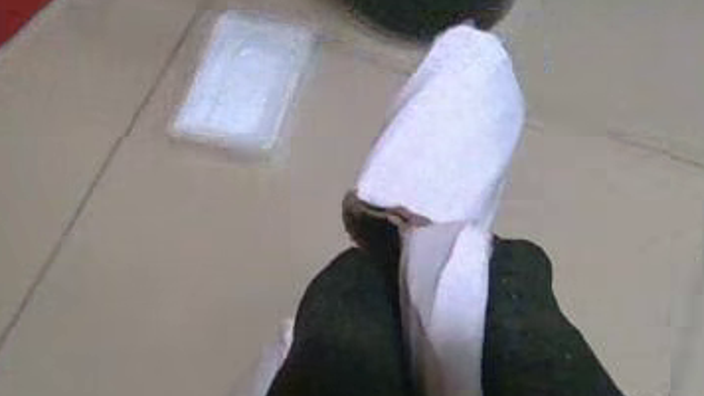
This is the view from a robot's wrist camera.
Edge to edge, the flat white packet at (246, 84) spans 114 millimetres.
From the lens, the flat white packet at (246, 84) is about 849 millimetres away.
